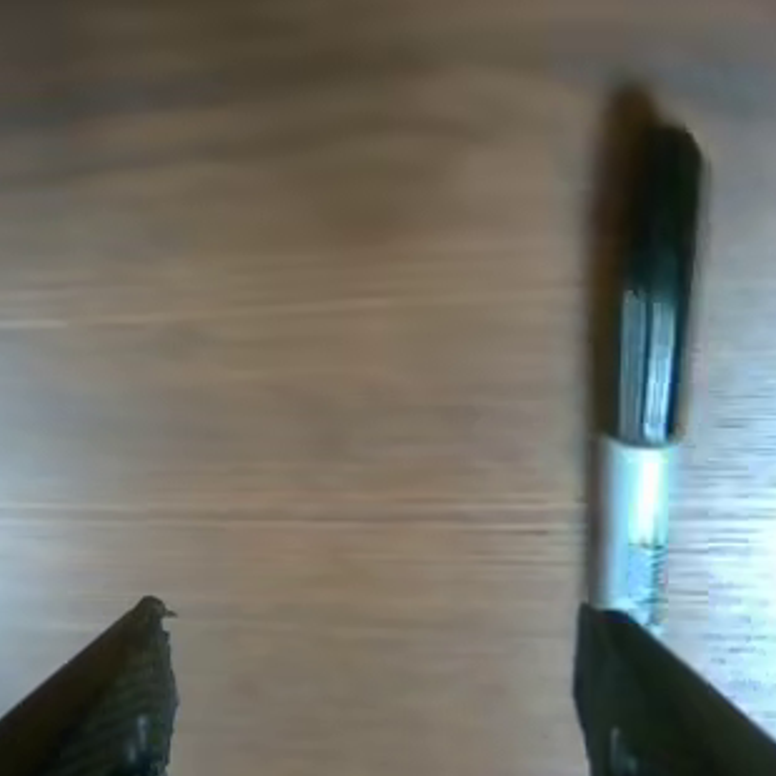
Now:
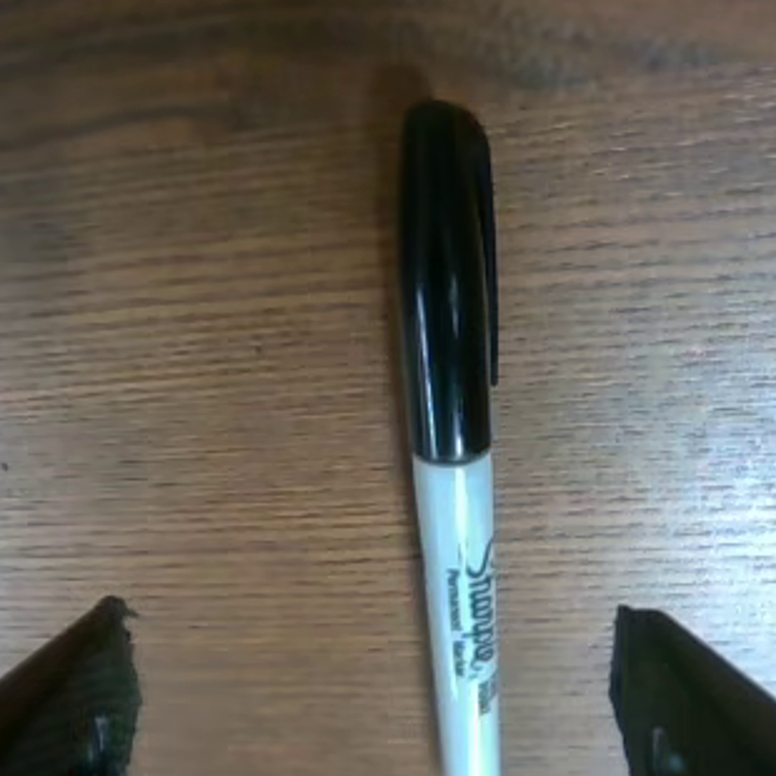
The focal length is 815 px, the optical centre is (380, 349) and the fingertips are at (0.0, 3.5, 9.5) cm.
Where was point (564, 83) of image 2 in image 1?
out of view
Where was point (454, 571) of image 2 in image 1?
[635, 545]
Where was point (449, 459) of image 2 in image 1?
[645, 444]
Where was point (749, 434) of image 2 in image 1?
out of view
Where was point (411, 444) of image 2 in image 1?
[606, 428]
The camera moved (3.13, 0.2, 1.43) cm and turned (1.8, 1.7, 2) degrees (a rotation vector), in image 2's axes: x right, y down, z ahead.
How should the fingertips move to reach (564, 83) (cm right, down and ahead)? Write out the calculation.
In image 1: out of view, so can't triangulate
Estimated depth ≈ 11.2 cm
Right of the camera = (x - centre x) · depth / focal length = (564 - 380) · 11.2 / 815 = 2.5 cm
Down from the camera = (y - centre y) · depth / focal length = (83 - 349) · 11.2 / 815 = -3.7 cm
Offset = (right, down, depth) - fingertips = (2.5, -3.7, 11.2) - (0.0, 3.5, 9.5) = (2.5, -7.2, 1.7) cm
Would closing now pinch that exact spot? no
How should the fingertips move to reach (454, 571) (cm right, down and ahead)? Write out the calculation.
In image 1: (635, 545)
Lens distortion: small
Without the rotation = (635, 545) rotated by (-1.8, -1.7, -2) degrees = (618, 562)
Disparity in x = 618 - 454 = 164 px
Pixels from centre = 618 - 380 = 238 px
Depth = (focal length · move right - pixels from centre · move ahead) / disparity = (815 · 3.13 - 238 · 1.43) / 164 = (2550.95 - 340.34) / 164 = 2210.61 / 164 = 13.5 cm
Right of the camera = (x - centre x) · depth / focal length = (454 - 380) · 13.5 / 815 = 1.2 cm
Down from the camera = (y - centre y) · depth / focal length = (571 - 349) · 13.5 / 815 = 3.7 cm
Offset = (right, down, depth) - fingertips = (1.2, 3.7, 13.5) - (0.0, 3.5, 9.5) = (1.2, 0.2, 4.0) cm
Would closing now pinch that exact spot? no
